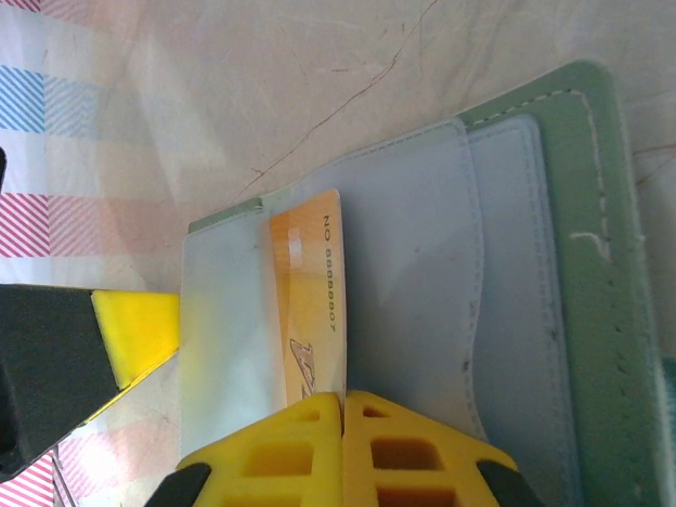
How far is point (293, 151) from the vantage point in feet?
0.415

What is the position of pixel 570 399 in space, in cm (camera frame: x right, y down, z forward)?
(3.5, 2.2, 6.4)

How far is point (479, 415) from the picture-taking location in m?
0.075

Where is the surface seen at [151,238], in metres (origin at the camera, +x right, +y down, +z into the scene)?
(-0.100, -0.008, 0.227)

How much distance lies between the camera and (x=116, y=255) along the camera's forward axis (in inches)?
11.18

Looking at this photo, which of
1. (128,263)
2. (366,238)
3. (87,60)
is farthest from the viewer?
(87,60)

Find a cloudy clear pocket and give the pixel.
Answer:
(221, 320)

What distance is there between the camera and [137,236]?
0.814 ft

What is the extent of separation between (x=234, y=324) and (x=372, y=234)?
0.230ft

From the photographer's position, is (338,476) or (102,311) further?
(102,311)

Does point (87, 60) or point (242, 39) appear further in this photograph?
point (87, 60)

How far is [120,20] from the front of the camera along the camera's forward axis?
0.875ft

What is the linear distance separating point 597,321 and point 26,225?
2.327ft

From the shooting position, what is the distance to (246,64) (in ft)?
0.482

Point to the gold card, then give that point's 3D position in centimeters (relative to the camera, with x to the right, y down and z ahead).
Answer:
(308, 303), at (-0.7, 1.3, 10.7)

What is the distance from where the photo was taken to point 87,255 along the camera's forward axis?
1.184 feet

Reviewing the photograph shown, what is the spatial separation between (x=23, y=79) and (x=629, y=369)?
0.776 metres

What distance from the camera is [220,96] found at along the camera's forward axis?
0.531 feet
